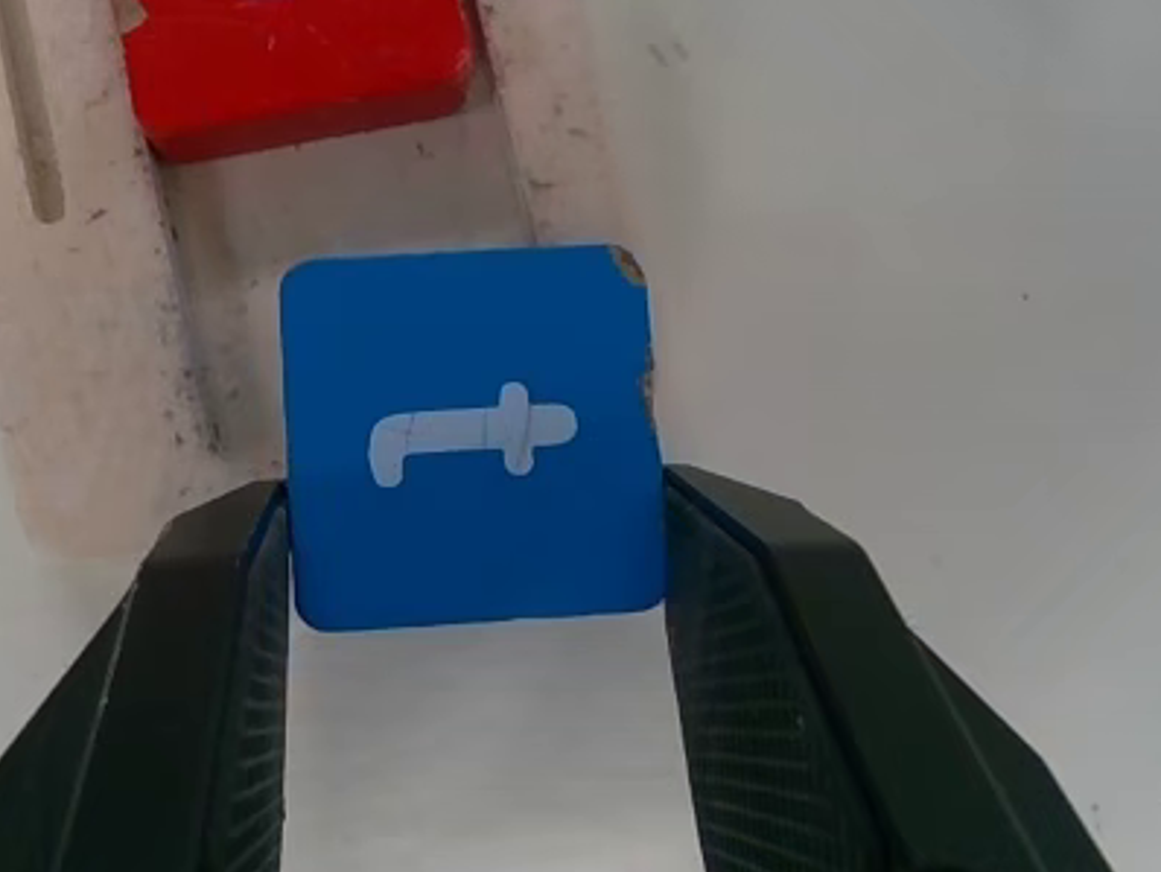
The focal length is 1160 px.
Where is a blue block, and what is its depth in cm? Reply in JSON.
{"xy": [471, 424], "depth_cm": 9.6}
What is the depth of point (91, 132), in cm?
11.4
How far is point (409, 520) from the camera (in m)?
0.095
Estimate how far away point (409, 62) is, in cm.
11.1
